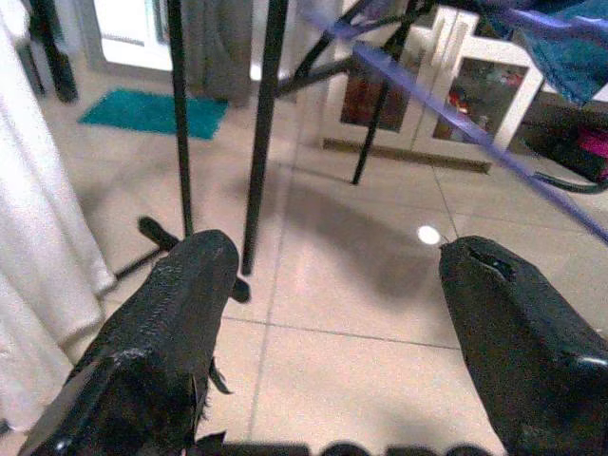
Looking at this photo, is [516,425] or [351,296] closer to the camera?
[516,425]

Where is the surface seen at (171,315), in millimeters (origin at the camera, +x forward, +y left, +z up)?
(66, 23, -15)

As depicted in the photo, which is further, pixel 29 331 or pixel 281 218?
pixel 281 218

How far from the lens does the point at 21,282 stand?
0.580 m

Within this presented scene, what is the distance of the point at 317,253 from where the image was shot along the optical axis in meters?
1.099

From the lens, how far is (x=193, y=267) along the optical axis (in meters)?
0.078

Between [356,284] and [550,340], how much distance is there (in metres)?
0.983

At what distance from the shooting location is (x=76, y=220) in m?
0.705

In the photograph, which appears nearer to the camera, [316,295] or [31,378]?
[31,378]

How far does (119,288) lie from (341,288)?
54.2 cm

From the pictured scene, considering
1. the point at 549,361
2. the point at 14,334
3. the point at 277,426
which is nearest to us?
the point at 549,361

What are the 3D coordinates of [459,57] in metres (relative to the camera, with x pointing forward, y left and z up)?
(1.388, -0.551, 0.618)

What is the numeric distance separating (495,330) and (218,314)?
0.196 ft

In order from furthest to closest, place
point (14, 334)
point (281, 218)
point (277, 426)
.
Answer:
point (281, 218), point (277, 426), point (14, 334)

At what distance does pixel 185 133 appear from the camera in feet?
2.461

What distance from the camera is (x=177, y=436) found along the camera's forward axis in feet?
0.227

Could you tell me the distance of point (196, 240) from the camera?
9.3cm

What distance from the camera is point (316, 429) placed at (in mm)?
734

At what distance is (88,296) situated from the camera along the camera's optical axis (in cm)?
73.3

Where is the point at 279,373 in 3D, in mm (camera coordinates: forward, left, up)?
(808, 58, -307)

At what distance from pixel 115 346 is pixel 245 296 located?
878 millimetres

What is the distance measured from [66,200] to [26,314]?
0.689 feet

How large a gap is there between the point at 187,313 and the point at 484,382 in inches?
2.43
